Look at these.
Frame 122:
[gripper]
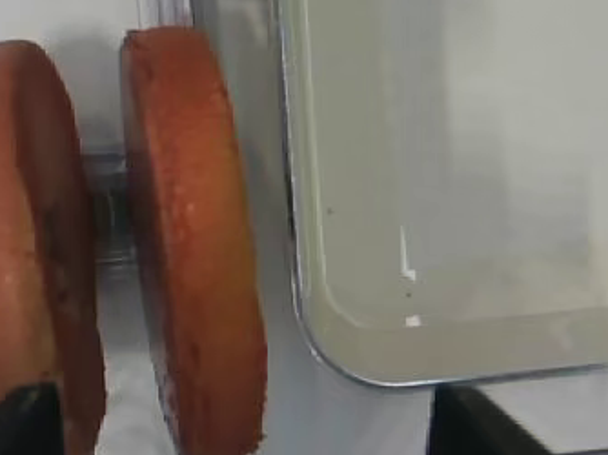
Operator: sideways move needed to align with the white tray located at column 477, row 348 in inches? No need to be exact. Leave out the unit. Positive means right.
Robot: 3
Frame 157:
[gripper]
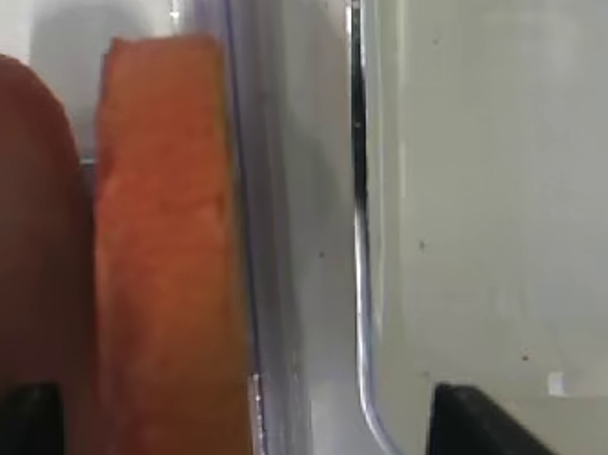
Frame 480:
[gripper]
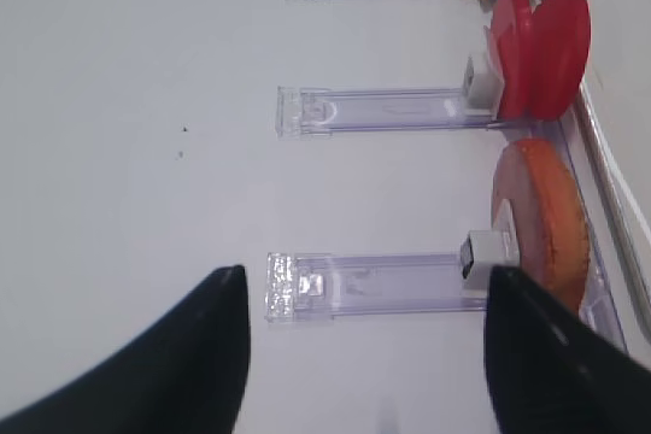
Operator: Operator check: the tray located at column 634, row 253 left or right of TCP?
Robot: right
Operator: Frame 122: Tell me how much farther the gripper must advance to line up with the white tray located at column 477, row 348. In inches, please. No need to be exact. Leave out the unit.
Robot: 5
